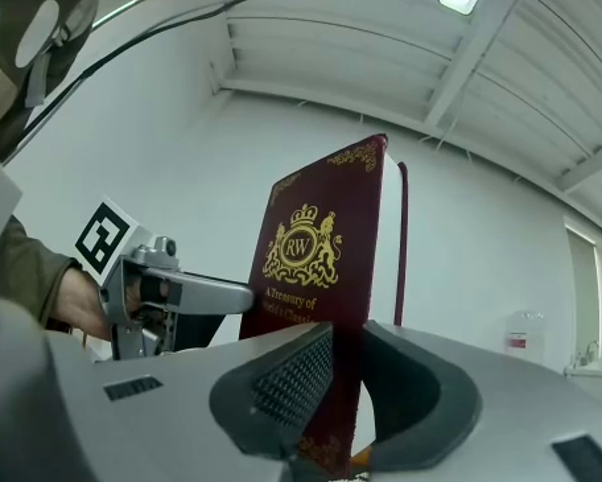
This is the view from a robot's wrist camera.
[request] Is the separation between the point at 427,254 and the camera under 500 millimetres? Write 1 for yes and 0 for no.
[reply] 0
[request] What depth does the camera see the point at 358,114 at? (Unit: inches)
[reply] 60.9 inches
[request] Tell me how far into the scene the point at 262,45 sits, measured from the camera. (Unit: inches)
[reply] 49.8 inches
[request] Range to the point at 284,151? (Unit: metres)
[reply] 1.452 metres
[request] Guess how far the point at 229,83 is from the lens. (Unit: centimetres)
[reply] 155.3 centimetres
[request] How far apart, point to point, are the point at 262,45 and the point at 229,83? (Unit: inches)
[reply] 18.4 inches
